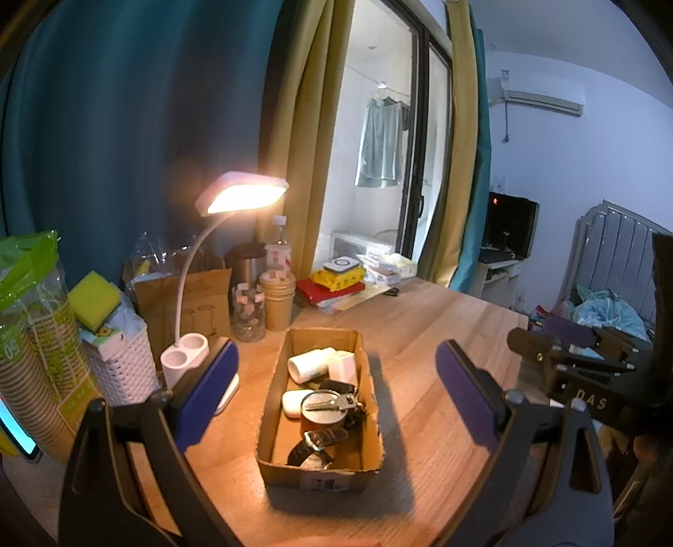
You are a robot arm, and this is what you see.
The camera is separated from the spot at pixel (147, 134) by 31cm.
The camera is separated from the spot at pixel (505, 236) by 163cm.
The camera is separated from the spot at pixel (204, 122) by 37cm.
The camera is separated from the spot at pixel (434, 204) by 134cm.
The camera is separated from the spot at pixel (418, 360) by 46cm.
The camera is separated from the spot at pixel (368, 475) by 19cm.
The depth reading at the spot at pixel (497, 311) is 66cm.
